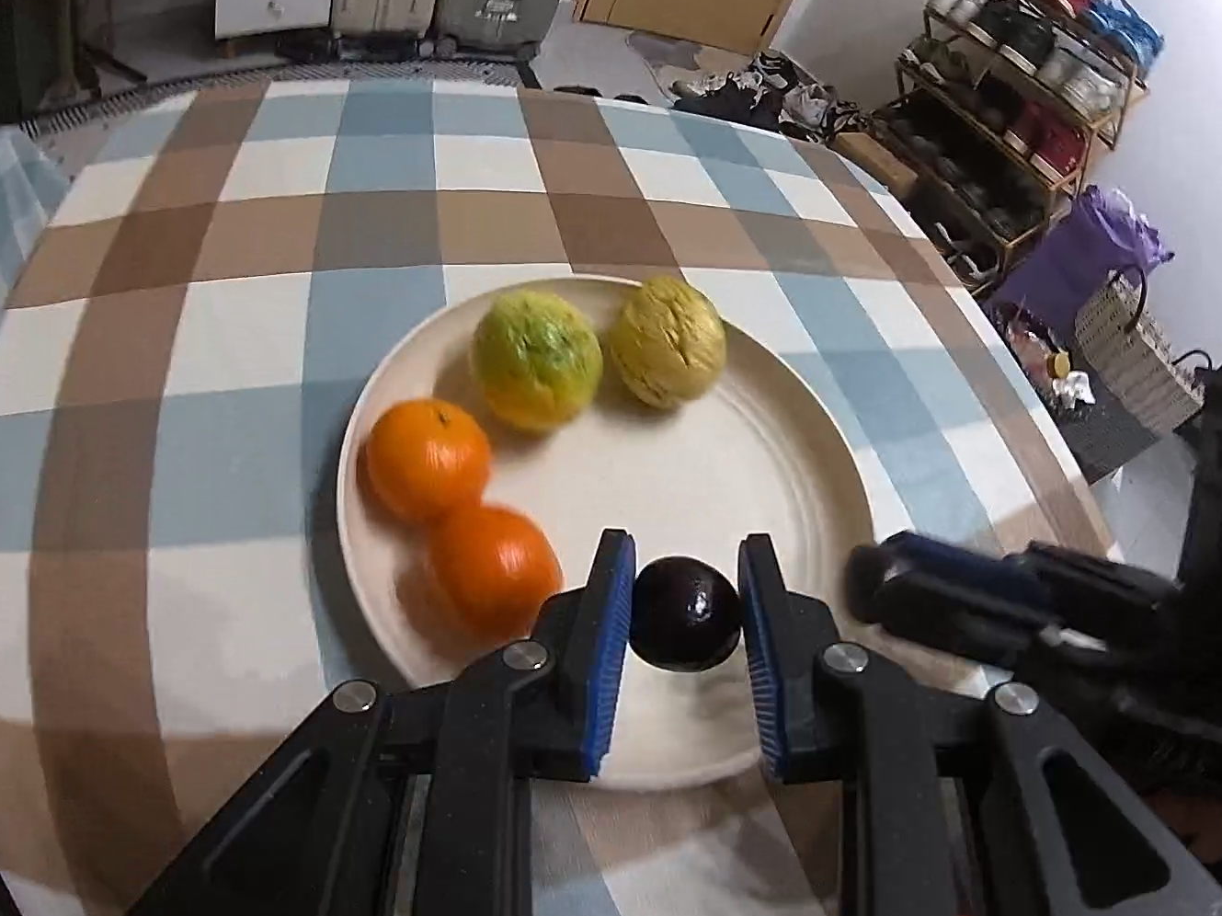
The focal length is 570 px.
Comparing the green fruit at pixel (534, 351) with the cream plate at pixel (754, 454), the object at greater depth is the cream plate.
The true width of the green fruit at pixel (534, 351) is 5 centimeters.
